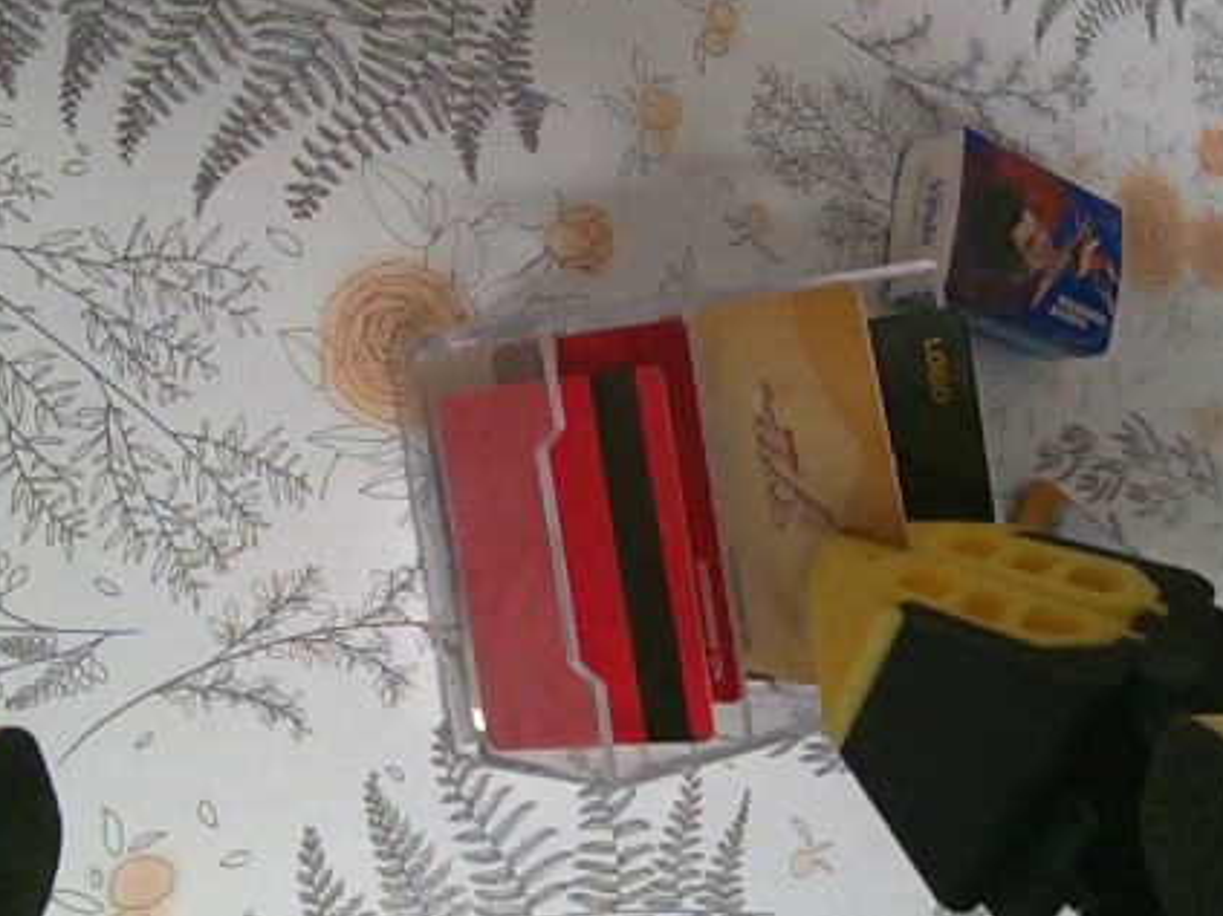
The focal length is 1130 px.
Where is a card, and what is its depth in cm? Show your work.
Position in the image: (787, 368)
Endpoints: (721, 498), (894, 470)
Apparent size = sqrt((894 - 721)^2 + (498 - 470)^2) = 175 px
Physical size: about 3.9 cm
Distance = focal length * physical size / apparent size = 1130 * 3.9 / 175 = 25.2 cm
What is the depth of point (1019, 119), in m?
0.380
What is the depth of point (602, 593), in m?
0.238
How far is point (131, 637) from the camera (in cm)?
23.8
